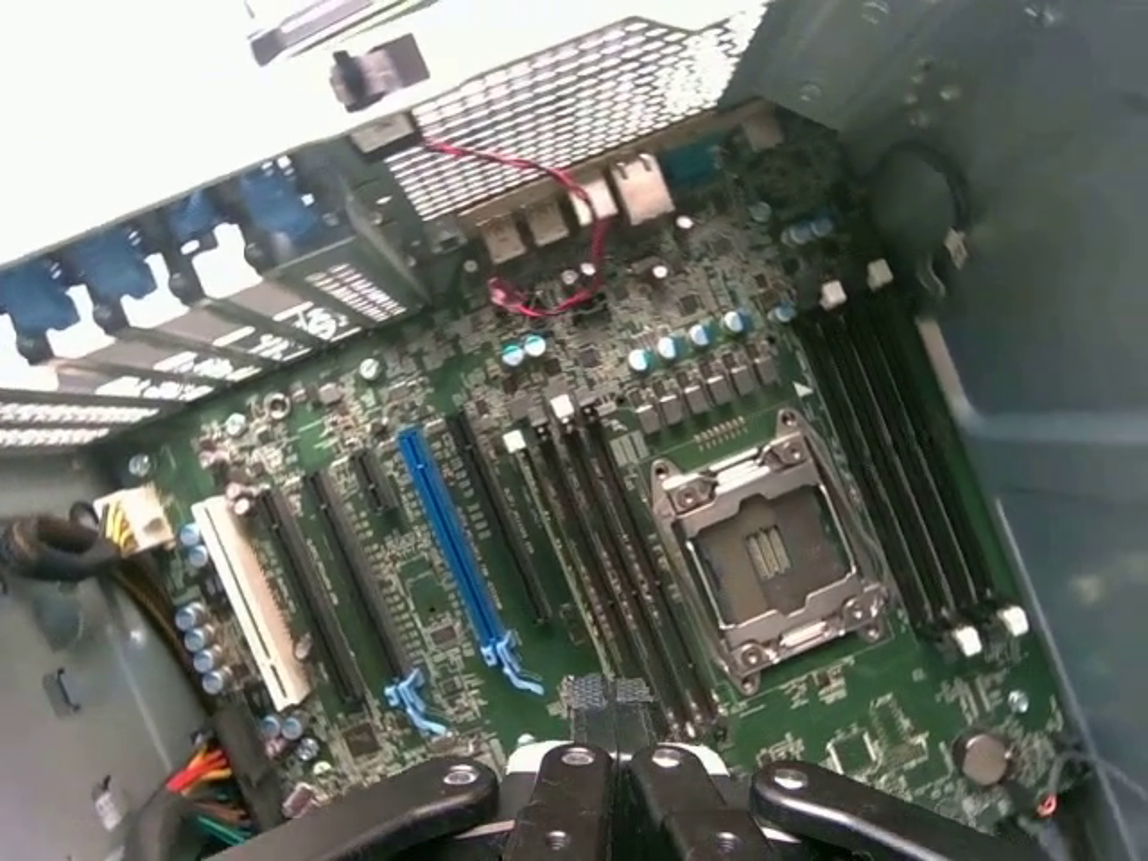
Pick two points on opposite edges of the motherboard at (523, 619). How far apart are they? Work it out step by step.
Actual size ≈ 30.6 cm
Edges: (259, 731), (955, 437)
Size in pixels = √((955 - 259)² + (731 - 437)²) = 756 px
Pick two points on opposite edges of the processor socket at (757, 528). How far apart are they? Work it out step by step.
Actual size ≈ 8.3 cm
Edges: (728, 460), (809, 648)
Size in pixels = √((809 - 728)² + (648 - 460)²) = 205 px
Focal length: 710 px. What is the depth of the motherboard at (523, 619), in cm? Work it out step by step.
Distance = focal length · actual size / size in pixels = 710 · 30.6 / 756 = 28.7 cm
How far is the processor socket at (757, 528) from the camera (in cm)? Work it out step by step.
Distance = focal length · actual size / size in pixels = 710 · 8.3 / 205 = 28.7 cm
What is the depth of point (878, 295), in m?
0.286
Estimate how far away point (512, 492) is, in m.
0.287
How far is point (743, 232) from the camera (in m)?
0.288
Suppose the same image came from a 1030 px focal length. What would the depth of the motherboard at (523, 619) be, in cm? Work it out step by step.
Distance = focal length · actual size / size in pixels = 1030 · 30.6 / 756 = 41.7 cm
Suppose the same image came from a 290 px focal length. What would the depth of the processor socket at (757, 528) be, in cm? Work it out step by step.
Distance = focal length · actual size / size in pixels = 290 · 8.3 / 205 = 11.7 cm
